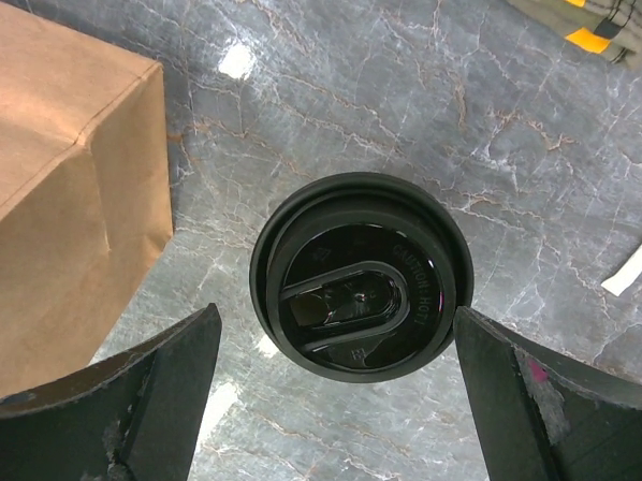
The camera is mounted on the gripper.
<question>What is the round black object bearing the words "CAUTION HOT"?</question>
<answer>It is the lid of a hot drink cup.</answer>
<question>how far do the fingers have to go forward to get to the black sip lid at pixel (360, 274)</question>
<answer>Around 1.5 centimetres.</answer>
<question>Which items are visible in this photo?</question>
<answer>Lidded cup, brown paper bag, olive fabric item, white strip, gripper fingers.</answer>
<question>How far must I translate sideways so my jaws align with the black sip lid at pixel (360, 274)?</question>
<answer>0.9 centimetres to the right.</answer>
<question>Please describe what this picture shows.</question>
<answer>The picture is an overhead view of a grey, marble-patterned surface with a lidded cup between two dark gripper fingers and other items near the edges.</answer>
